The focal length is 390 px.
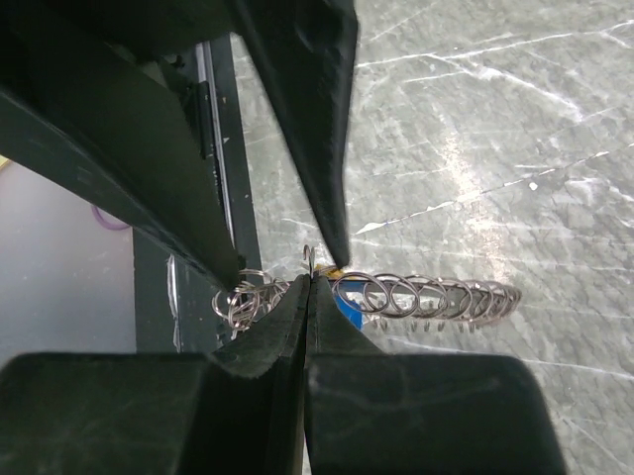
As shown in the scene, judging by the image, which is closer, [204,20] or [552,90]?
[204,20]

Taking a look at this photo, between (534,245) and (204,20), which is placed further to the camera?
(534,245)

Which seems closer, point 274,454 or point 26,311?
point 274,454

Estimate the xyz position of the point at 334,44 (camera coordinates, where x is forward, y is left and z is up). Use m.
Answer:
(0.069, -0.002, 0.034)

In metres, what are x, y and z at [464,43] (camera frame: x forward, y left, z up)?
(0.384, -0.139, 0.191)

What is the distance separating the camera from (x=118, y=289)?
439mm

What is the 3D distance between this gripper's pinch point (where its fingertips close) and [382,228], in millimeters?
216

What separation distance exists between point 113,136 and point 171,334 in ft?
1.14

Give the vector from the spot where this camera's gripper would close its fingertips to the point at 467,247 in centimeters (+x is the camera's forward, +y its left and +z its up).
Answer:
(17.5, -12.4, 0.8)

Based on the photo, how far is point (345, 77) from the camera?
0.07 m

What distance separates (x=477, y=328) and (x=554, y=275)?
7.0cm

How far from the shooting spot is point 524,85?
349 millimetres

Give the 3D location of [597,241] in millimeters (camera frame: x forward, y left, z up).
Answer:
(292, -207, -5)

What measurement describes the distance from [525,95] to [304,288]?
1.053 ft

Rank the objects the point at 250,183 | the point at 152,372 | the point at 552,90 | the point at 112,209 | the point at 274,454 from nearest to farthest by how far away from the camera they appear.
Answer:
the point at 152,372 → the point at 274,454 → the point at 112,209 → the point at 552,90 → the point at 250,183

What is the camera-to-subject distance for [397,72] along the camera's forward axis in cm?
40.1

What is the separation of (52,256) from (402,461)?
0.59 m

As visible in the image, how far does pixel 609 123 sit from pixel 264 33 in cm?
35.3

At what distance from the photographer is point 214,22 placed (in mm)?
112

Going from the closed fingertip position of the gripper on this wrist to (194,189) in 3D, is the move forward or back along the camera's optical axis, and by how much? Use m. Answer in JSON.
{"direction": "back", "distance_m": 0.030}

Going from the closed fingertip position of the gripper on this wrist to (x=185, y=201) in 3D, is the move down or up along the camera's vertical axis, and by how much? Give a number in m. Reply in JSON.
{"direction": "up", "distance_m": 0.028}

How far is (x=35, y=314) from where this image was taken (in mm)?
476

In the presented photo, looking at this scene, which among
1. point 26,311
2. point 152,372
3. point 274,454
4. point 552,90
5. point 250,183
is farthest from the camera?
point 26,311

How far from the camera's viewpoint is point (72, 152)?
80 millimetres

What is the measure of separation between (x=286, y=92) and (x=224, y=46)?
0.50 metres

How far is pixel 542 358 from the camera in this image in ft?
0.93

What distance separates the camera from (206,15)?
107 millimetres
